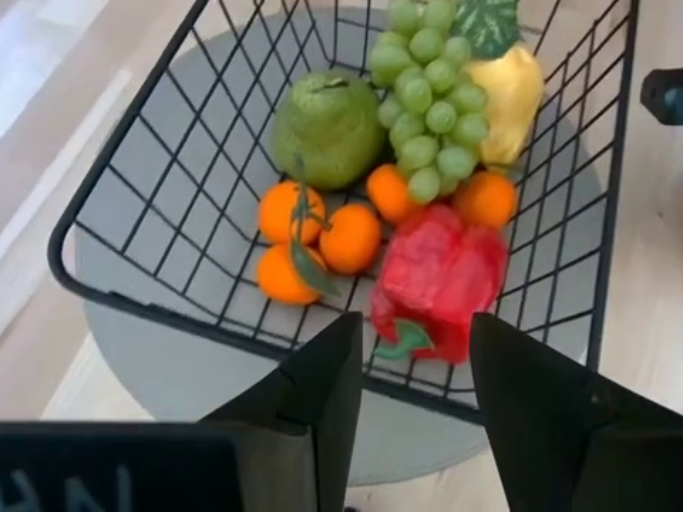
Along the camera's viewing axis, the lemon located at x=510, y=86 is 303 mm out.
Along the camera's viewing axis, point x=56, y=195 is 354 mm out.
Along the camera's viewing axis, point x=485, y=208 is 301 mm out.
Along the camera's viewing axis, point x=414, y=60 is 284 mm out.
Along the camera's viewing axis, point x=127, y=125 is 216 mm out.
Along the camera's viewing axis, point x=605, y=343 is 308 mm out.
